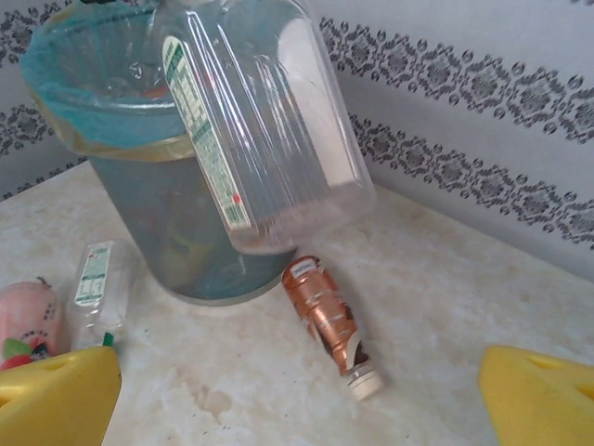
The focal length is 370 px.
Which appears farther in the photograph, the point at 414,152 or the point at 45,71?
the point at 414,152

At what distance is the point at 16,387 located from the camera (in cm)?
7.0

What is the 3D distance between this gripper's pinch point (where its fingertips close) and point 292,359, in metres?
0.34

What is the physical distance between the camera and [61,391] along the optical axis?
7.2 centimetres

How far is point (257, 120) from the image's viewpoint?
0.14m

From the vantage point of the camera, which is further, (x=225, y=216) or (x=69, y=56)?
(x=69, y=56)

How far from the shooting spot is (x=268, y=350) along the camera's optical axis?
41.9 cm

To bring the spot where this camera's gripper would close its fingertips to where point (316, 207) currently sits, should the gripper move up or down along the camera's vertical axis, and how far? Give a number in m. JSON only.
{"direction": "up", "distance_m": 0.044}

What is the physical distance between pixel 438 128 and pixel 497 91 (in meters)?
0.09

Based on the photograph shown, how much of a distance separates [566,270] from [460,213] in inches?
6.45

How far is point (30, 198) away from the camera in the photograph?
1.989 ft

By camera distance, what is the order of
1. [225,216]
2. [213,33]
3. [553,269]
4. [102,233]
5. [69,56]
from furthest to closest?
1. [102,233]
2. [553,269]
3. [69,56]
4. [225,216]
5. [213,33]

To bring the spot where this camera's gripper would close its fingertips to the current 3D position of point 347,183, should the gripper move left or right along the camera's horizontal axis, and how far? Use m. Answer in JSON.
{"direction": "right", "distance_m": 0.021}

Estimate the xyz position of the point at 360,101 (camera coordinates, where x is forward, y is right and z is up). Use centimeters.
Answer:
(57.8, 10.0, 19.8)

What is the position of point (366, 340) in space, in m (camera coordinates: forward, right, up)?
(0.428, 0.081, -0.133)

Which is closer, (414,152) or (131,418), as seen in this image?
(131,418)

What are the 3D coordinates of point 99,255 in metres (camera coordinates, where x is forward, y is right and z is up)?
(0.433, -0.236, -0.034)

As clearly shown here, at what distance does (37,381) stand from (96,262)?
40.1cm

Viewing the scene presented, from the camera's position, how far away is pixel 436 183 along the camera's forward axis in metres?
0.57

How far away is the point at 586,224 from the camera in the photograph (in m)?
0.47

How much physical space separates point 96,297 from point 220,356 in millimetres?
152

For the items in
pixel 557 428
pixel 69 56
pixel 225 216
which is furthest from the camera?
pixel 69 56

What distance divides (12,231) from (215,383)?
0.41 meters

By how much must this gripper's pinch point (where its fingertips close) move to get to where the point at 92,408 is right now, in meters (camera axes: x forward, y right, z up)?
(-0.011, -0.047, -0.006)

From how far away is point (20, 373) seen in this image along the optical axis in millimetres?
75

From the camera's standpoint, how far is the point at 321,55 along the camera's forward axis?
0.15m

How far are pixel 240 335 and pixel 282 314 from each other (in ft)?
0.19
